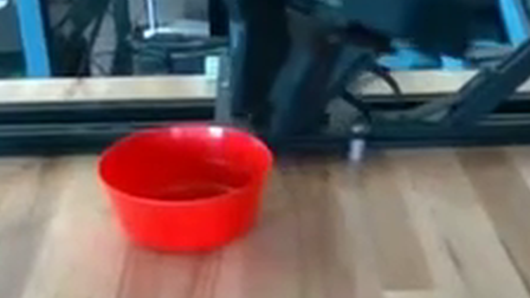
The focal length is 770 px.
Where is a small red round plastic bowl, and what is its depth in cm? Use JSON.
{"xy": [183, 173], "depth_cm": 57.6}
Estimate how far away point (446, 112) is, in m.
0.642
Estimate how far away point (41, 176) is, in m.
0.618
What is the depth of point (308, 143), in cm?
63.0
